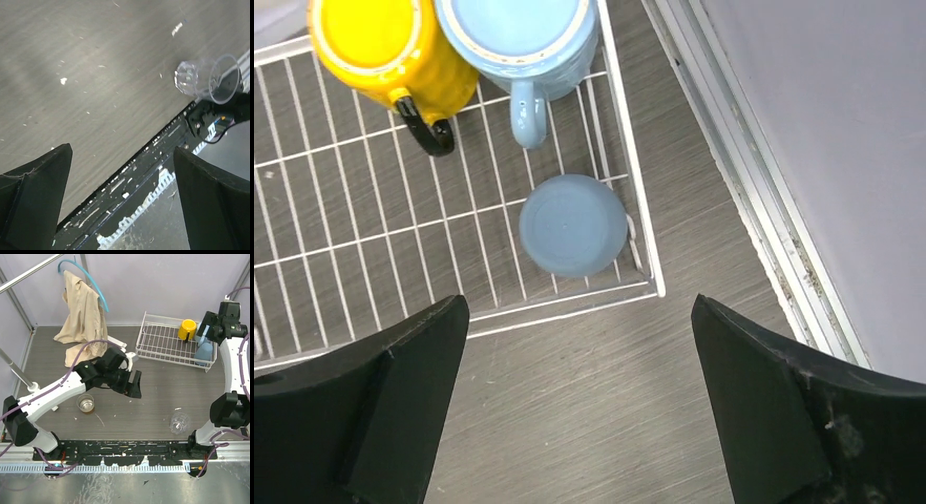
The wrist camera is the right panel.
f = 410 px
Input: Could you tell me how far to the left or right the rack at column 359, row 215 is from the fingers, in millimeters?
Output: 216 to the left
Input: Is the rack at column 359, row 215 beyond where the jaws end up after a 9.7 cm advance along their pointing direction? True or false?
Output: True
